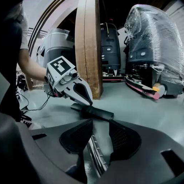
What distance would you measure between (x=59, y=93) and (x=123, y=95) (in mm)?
461

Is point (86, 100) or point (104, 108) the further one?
point (104, 108)

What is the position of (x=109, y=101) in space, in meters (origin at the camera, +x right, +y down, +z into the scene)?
(0.128, 0.072, 0.374)

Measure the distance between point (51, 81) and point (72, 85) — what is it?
7.1 cm

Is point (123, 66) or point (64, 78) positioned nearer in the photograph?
point (64, 78)

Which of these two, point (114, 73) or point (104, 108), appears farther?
point (114, 73)

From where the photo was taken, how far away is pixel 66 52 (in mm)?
439

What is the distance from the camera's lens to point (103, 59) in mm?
788

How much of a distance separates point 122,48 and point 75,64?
1485mm

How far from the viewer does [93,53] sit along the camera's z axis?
288 mm

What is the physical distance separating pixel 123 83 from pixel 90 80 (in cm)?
65.4

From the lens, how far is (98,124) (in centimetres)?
22.3

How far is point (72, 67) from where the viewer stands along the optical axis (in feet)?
0.60

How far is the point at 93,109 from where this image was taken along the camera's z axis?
263 millimetres

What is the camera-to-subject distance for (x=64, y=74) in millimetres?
159

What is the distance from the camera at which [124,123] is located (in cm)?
6.2

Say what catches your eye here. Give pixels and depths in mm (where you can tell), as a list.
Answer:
- nozzle (94, 112): 251 mm
- ribbed wand (96, 154)

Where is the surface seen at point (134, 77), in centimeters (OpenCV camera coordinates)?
(52.8, -18.4, 55.2)
